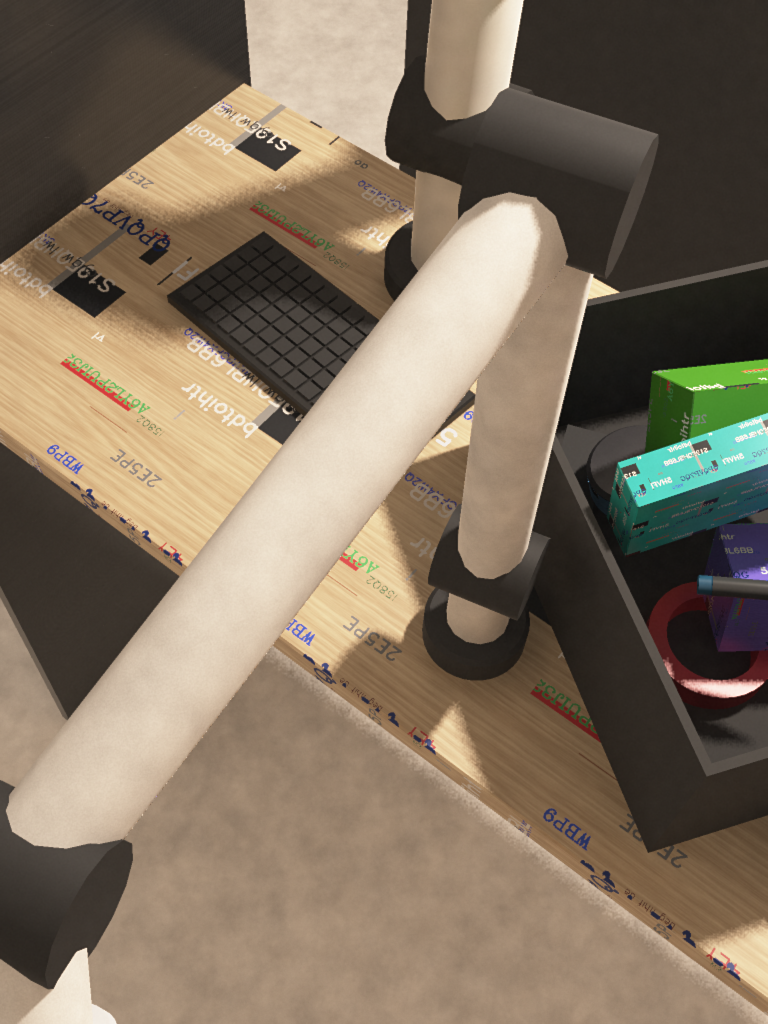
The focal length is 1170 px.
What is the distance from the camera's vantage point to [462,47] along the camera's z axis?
93.9 centimetres

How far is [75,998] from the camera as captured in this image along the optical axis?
498 millimetres

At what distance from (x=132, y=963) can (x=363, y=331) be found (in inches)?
42.67

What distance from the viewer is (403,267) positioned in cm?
116.2

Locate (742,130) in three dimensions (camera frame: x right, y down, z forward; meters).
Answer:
(0.427, -0.454, 1.391)

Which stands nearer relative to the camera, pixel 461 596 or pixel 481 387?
pixel 481 387

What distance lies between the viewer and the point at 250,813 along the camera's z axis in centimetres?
184.9

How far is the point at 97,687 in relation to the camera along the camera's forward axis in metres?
0.505

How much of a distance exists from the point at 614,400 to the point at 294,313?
32.2cm

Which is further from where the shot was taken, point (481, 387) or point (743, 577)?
point (743, 577)

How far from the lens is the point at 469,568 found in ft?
2.787

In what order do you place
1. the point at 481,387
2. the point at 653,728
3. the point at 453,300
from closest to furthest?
1. the point at 453,300
2. the point at 481,387
3. the point at 653,728

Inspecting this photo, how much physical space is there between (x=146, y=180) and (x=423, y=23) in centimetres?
54.7

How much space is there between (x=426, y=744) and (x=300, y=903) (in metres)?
0.953

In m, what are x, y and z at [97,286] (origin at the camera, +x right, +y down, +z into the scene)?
(-0.290, -0.228, 1.183)

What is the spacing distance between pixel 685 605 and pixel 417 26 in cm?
99.2

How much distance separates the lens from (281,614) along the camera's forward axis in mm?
505

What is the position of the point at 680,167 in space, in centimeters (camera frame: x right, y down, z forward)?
(37.7, -43.8, 148.5)

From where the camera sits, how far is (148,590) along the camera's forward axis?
1882 mm

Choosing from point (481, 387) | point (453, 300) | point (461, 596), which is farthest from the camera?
point (461, 596)

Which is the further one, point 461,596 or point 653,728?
point 461,596

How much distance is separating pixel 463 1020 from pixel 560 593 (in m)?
1.007

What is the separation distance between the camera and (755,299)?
1.024 metres
